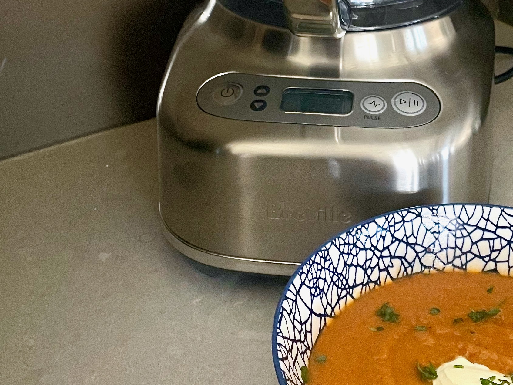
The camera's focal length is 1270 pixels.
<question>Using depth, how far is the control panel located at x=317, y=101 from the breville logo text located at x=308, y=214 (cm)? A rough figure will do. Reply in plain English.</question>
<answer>The straight-line distance between the control panel located at x=317, y=101 and the breville logo text located at x=308, y=214 is 7 centimetres.</answer>
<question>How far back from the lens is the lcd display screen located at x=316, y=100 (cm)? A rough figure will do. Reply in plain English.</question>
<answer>In camera coordinates, the lcd display screen located at x=316, y=100 has a depth of 76 centimetres.</answer>
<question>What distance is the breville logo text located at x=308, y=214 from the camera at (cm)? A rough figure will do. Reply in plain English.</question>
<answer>The photo places the breville logo text located at x=308, y=214 at a depth of 76 centimetres.</answer>
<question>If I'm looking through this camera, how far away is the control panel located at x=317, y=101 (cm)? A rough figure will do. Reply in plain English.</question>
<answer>Looking through the camera, the control panel located at x=317, y=101 is about 76 centimetres away.</answer>
